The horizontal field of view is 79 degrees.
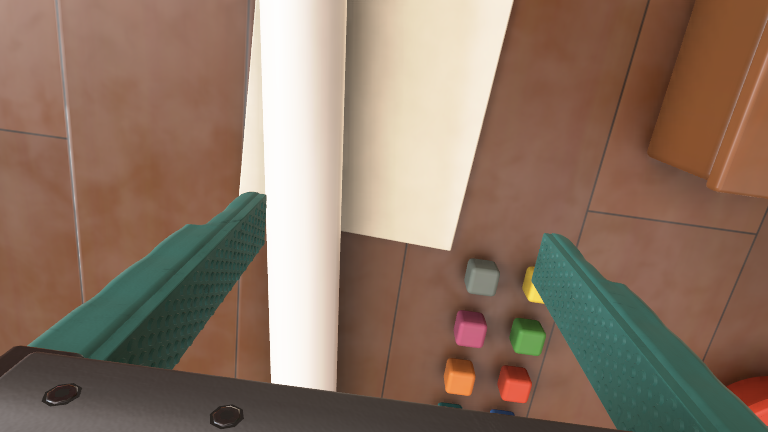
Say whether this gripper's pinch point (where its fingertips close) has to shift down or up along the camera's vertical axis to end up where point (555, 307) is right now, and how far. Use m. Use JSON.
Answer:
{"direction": "down", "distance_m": 0.025}

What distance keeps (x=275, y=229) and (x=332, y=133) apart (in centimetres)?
8.0

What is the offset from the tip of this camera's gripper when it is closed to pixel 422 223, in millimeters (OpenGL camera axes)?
(24, 4, -175)

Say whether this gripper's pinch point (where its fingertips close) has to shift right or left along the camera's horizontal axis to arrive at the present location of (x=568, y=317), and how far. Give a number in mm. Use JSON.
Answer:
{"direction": "right", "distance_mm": 58}

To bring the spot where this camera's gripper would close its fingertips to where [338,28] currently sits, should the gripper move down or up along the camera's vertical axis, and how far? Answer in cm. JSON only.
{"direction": "up", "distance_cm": 12.9}

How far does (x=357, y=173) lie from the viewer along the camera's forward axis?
37.1 cm

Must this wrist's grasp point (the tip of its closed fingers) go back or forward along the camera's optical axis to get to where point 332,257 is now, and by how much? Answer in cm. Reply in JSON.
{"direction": "forward", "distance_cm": 14.3}

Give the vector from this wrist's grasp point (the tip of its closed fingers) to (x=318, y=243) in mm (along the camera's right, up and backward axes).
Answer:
(-55, -10, -128)

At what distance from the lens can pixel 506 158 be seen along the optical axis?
1.202 ft

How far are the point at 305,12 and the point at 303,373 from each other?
0.263 metres

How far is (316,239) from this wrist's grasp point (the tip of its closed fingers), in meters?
0.139

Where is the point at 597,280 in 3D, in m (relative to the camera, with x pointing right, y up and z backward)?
(0.073, -0.022, -0.160)

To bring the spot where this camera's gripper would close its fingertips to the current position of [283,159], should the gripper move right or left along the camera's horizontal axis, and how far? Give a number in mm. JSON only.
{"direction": "left", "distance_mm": 75}

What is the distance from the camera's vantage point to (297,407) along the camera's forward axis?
72 mm

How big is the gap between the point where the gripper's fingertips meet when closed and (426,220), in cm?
17.6

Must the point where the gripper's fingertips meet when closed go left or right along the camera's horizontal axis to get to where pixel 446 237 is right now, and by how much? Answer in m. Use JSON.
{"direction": "right", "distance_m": 0.044}

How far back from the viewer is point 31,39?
34.9cm

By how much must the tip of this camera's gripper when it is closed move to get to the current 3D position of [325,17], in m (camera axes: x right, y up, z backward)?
(-0.044, 0.132, -0.079)

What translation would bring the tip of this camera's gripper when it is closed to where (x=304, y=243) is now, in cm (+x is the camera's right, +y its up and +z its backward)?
(-6.4, -1.0, -12.4)

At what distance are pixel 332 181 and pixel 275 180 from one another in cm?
3.9
